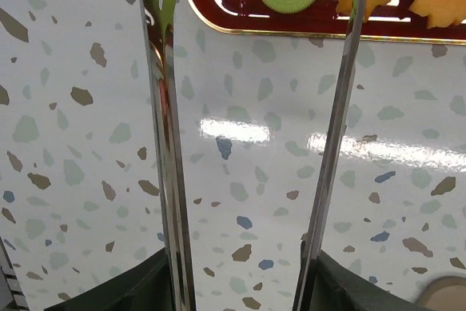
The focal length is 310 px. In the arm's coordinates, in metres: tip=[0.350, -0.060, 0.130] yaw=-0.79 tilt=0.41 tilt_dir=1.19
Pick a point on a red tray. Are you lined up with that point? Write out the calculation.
Red tray: pixel (393, 23)
Spot straight below the gripper: (274, 159)
Error right in the picture ~ 0.071 m
Error up in the picture ~ 0.097 m
Picture right, in the arm's axes = (cos(yaw), sin(yaw)) = (cos(-0.79), sin(-0.79)) = (0.704, -0.710)
Picture up, in the arm's axes = (-sin(yaw), cos(yaw)) = (0.710, 0.704)
Move = error right * picture right + error up * picture up = 0.071 * (0.704, -0.710) + 0.097 * (0.710, 0.704) = (0.119, 0.018) m
New position = tip + move = (0.350, -0.060) + (0.119, 0.018) = (0.469, -0.042) m
Length of the move = sqrt(0.119**2 + 0.018**2) = 0.120 m
Lined up (within 0.02 m)? 0.120 >= 0.02, so no
